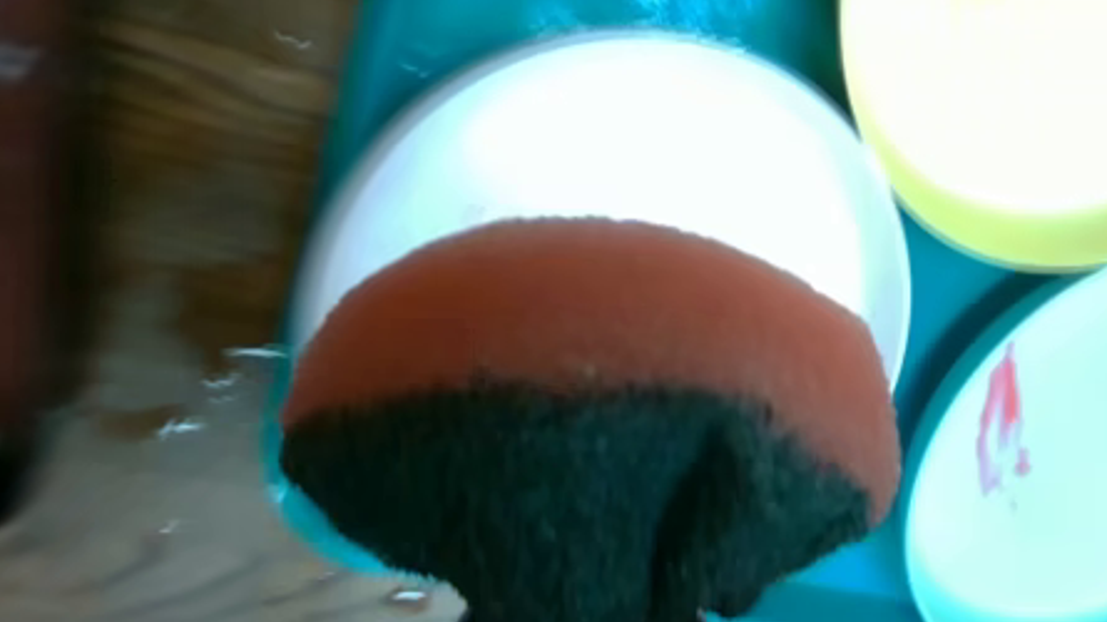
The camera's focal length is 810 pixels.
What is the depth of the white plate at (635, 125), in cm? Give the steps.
Real size: about 16.1 cm
Edges: (344, 182), (896, 212)
Size in the image = sqrt((896 - 344)^2 + (212 - 182)^2) = 553 px
Depth = focal length * real size / size in the image = 810 * 16.1 / 553 = 23.6 cm
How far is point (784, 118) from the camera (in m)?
0.231
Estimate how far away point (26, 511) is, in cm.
25.1
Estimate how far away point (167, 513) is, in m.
0.259
